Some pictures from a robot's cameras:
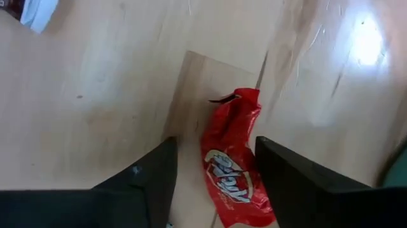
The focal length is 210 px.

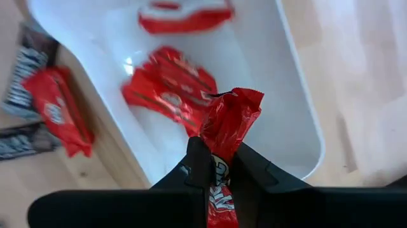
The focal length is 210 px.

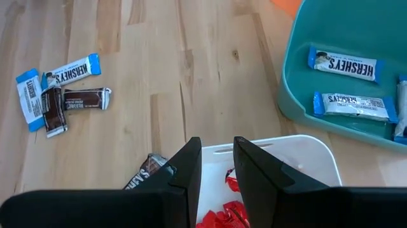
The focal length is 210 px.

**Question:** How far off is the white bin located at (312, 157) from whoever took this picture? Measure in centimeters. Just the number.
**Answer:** 19.3

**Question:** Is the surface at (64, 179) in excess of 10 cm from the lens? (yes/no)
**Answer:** Yes.

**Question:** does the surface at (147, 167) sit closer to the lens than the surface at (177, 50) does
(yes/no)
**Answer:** Yes.

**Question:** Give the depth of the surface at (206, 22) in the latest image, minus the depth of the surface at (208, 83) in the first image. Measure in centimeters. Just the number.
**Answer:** 21.0

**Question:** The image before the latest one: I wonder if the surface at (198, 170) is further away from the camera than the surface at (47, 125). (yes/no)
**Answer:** No.

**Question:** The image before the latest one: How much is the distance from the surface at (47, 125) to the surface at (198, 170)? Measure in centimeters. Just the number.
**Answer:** 17.2

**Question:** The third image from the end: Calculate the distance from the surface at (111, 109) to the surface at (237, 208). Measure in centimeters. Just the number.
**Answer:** 7.5

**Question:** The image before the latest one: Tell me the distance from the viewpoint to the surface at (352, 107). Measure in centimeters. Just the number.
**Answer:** 24.9

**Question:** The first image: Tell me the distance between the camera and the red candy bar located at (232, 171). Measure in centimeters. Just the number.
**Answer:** 9.3

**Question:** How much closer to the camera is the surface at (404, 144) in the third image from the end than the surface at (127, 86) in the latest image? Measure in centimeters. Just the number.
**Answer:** 13.9

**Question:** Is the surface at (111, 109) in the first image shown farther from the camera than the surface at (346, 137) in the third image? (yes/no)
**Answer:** No.

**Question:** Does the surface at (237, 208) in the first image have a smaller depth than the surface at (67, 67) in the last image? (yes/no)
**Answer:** Yes.

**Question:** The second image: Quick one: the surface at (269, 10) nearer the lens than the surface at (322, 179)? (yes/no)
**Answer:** Yes.

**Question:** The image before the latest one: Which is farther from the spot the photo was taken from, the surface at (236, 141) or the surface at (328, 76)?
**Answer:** surface at (328, 76)

